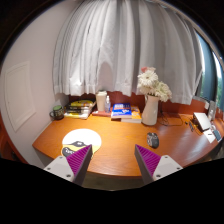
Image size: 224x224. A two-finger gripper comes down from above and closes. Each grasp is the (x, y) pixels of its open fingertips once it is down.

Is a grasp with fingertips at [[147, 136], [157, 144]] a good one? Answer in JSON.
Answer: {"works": false, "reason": "too_narrow"}

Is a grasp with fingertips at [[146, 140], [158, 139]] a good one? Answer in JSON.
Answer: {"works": true}

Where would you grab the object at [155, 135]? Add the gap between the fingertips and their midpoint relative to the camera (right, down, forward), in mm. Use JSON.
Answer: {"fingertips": [[147, 144], [159, 144]], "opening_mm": 78, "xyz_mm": [230, 182, 422]}

